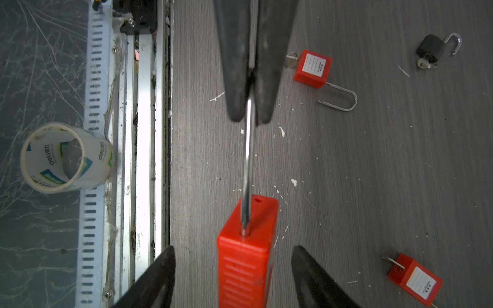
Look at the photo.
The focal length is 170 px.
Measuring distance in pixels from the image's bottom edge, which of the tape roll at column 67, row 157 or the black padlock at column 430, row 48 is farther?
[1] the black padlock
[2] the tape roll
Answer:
1
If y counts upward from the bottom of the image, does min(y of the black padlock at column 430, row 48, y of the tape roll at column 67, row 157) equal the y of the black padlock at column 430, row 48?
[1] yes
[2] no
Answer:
2
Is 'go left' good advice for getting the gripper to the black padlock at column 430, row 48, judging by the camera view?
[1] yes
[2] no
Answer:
2
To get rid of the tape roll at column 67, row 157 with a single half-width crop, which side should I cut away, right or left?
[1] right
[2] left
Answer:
2
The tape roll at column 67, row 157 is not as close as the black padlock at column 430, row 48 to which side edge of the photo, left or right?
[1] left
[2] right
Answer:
2
